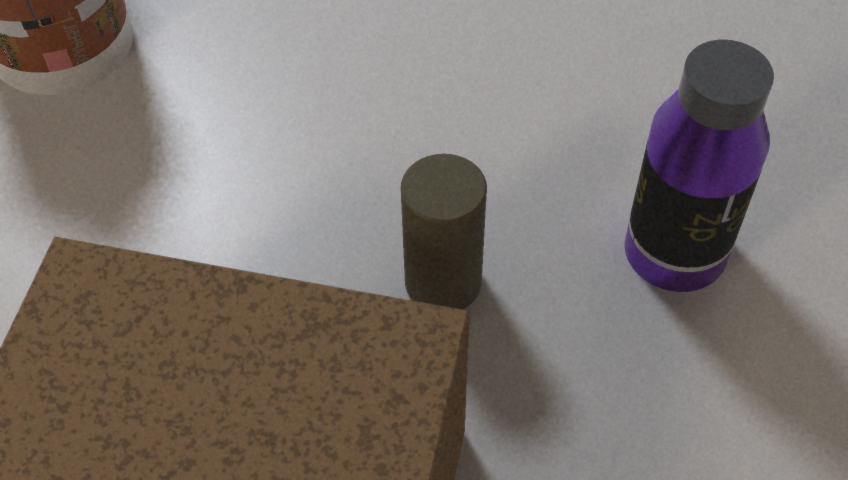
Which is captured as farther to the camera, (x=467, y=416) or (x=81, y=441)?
(x=467, y=416)

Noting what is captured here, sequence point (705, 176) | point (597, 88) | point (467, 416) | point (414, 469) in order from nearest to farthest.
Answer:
point (414, 469) → point (705, 176) → point (467, 416) → point (597, 88)

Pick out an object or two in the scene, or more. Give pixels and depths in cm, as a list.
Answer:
- bottle (700, 167): 40.5 cm

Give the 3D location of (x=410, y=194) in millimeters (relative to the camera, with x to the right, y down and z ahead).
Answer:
(-5, -16, 417)

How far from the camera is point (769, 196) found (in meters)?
0.495

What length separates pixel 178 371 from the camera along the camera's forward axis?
34.9 centimetres

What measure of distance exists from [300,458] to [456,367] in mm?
54

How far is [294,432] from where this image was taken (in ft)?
1.106

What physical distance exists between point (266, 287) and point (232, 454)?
57mm

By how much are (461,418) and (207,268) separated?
0.341 feet

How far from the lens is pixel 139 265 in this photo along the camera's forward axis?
0.371 metres

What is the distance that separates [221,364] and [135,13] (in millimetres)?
270

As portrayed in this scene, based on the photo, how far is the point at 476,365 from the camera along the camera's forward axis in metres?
0.450

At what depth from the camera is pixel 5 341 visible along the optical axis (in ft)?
1.167

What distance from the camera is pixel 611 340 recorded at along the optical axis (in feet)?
1.494

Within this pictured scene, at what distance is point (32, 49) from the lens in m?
0.508

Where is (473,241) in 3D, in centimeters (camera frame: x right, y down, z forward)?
(1.8, 0.1, 42.8)

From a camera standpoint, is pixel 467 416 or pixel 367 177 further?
pixel 367 177
